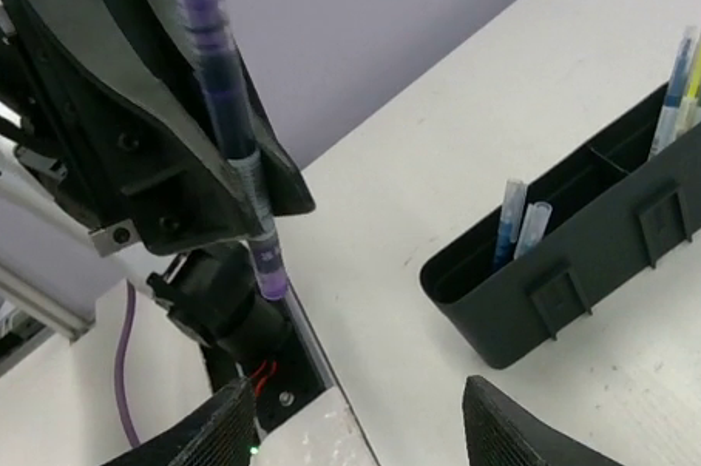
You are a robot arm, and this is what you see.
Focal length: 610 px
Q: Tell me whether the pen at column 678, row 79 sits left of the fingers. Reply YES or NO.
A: NO
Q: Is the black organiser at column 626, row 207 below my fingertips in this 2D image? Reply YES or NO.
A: NO
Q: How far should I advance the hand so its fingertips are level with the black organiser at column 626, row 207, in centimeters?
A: 23.0 centimeters
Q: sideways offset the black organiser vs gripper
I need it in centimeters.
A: right 17.8 centimeters
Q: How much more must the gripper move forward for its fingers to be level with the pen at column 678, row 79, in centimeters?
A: 30.1 centimeters
